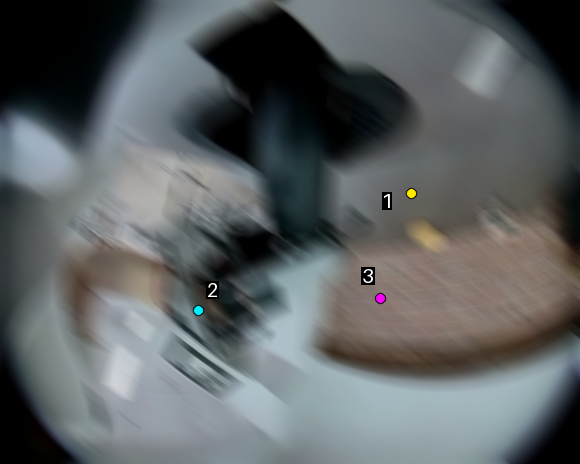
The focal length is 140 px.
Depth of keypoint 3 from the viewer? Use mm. 633 mm
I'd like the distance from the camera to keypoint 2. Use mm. 76 mm
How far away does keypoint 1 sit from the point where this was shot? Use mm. 262 mm
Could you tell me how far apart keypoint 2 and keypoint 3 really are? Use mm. 830 mm
